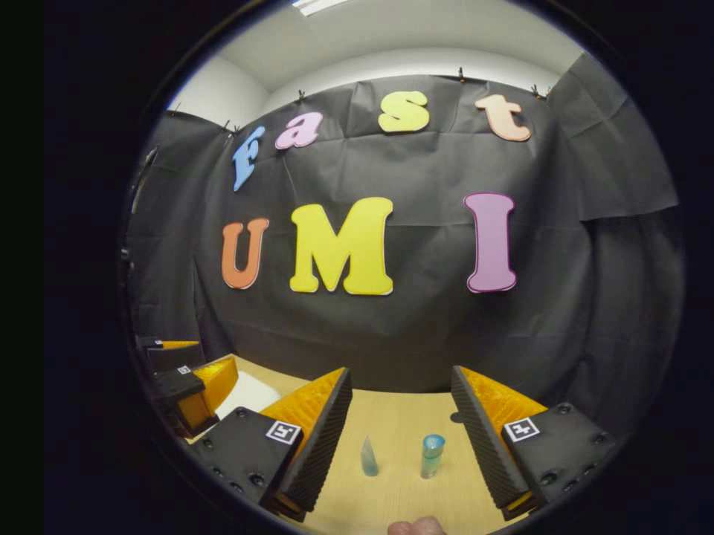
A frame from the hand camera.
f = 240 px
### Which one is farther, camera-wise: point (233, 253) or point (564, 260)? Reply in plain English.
Of point (233, 253) and point (564, 260), the one sitting further away is point (233, 253).

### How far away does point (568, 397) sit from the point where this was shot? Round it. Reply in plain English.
Point (568, 397) lies at roughly 52 cm from the camera.

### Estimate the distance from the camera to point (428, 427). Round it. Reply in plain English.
The distance from the camera to point (428, 427) comes out to 47 cm.

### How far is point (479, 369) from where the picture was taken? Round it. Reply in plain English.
The distance between the lens and point (479, 369) is 61 cm.

